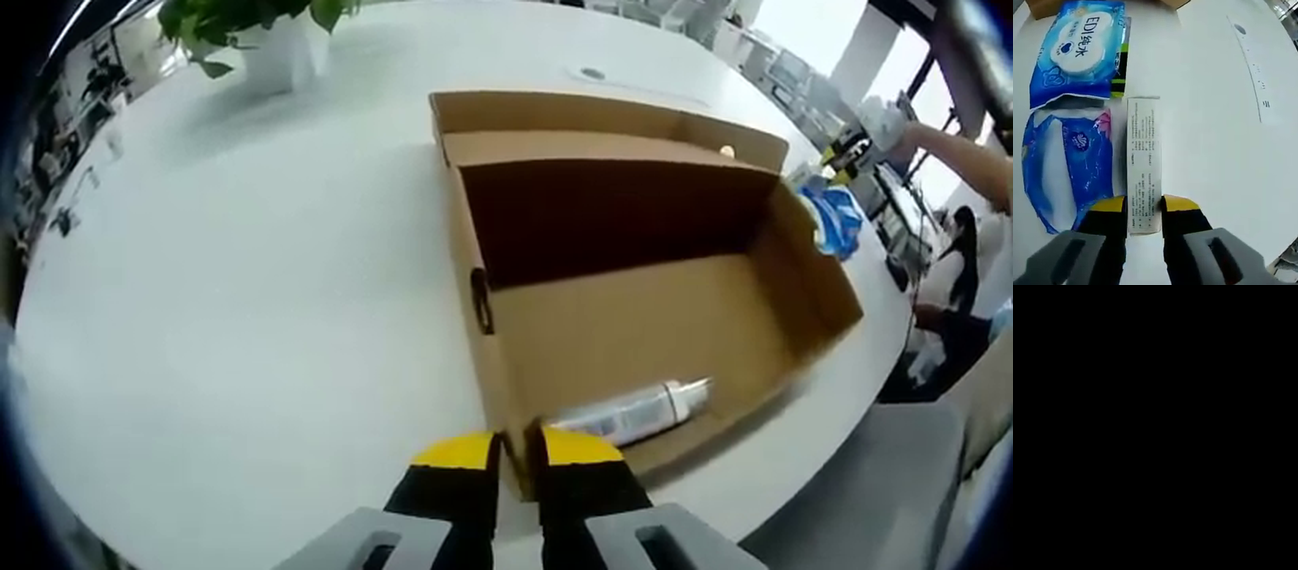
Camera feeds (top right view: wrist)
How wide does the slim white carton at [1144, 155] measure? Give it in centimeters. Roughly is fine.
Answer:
roughly 3 cm
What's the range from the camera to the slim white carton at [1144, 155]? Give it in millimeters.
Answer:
Its depth is about 118 mm.
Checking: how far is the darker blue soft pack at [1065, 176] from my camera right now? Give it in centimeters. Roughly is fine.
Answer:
Approximately 11 cm.
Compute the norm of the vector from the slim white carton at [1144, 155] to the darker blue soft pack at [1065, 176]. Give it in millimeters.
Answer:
roughly 68 mm
